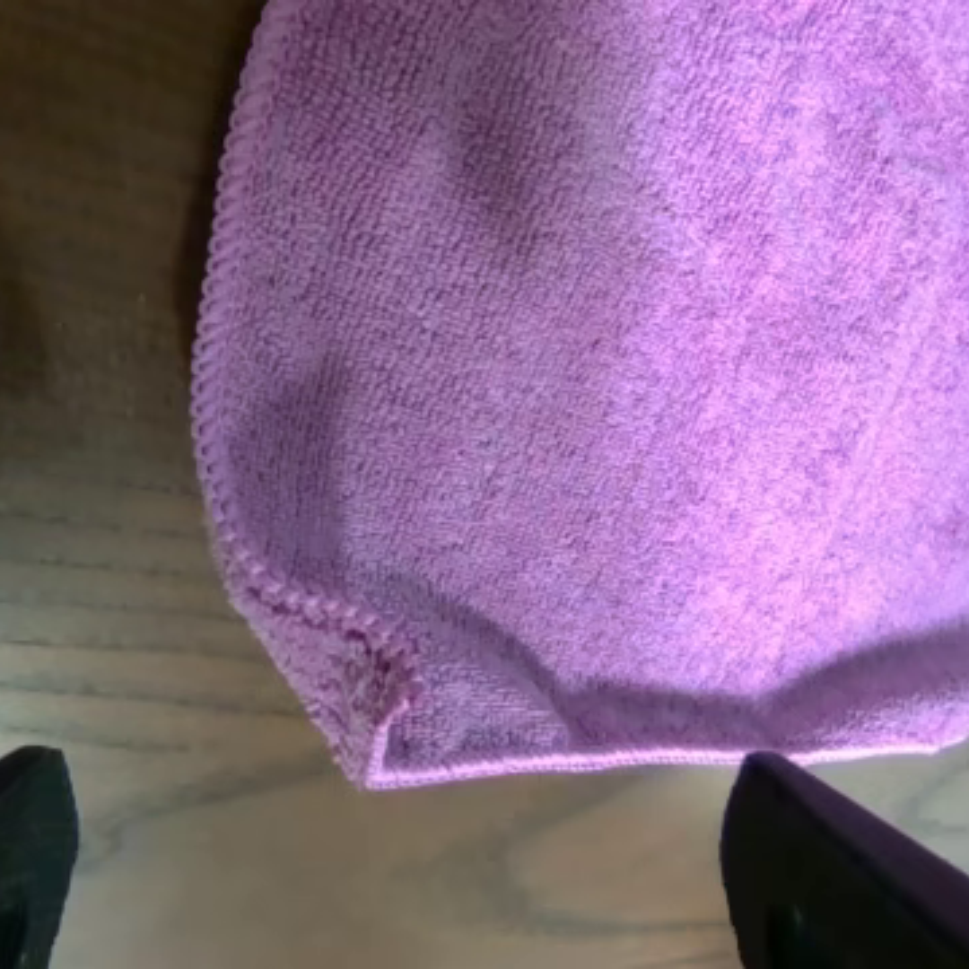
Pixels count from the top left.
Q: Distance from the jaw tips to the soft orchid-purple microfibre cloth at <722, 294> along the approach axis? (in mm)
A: about 114 mm
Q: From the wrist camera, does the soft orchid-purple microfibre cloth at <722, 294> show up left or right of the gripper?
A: right
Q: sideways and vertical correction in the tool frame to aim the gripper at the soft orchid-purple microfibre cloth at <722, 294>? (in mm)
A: 71 mm to the right / 27 mm up
